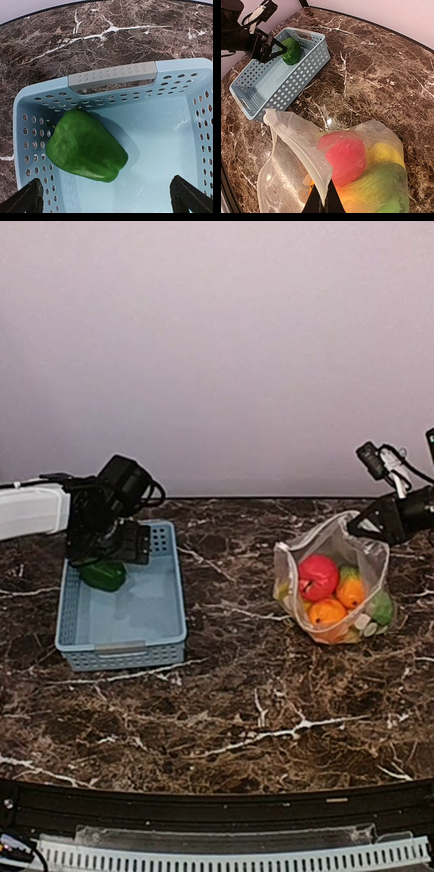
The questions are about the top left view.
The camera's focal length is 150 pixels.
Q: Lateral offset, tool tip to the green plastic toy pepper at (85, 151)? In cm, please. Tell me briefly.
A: 2.0cm left.
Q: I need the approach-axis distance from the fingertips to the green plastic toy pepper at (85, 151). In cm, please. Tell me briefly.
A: 4.9cm ahead.
